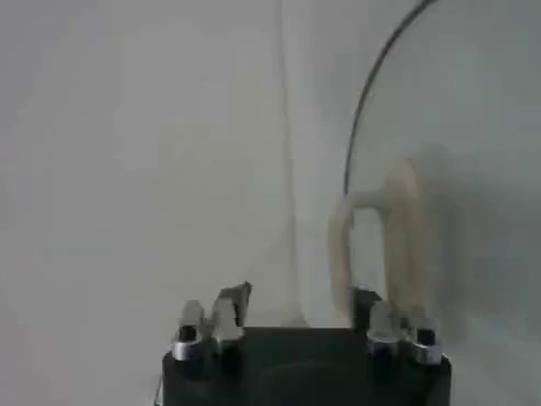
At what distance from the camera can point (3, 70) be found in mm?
475

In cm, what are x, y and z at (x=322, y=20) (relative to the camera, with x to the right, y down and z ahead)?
(5.2, -18.0, 35.7)

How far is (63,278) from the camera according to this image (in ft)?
1.720

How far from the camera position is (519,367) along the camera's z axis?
170mm

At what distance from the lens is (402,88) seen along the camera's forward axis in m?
0.232

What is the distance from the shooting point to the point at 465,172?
189 millimetres

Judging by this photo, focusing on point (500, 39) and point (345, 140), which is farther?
point (345, 140)

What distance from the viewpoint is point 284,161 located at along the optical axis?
0.549 m

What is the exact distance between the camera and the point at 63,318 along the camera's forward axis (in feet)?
1.743

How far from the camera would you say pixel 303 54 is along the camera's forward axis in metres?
0.430

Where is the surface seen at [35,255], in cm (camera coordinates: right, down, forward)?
(-32.9, 7.3, 51.5)

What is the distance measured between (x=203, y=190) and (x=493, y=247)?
419 mm

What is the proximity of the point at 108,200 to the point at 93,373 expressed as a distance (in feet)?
0.864

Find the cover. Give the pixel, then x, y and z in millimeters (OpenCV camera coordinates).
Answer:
(501, 198), at (109, -2, 168)

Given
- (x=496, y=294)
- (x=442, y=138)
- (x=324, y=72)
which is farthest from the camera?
(x=324, y=72)

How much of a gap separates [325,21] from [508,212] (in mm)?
263

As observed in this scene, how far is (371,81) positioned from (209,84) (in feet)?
1.015

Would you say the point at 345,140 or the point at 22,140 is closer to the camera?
the point at 345,140
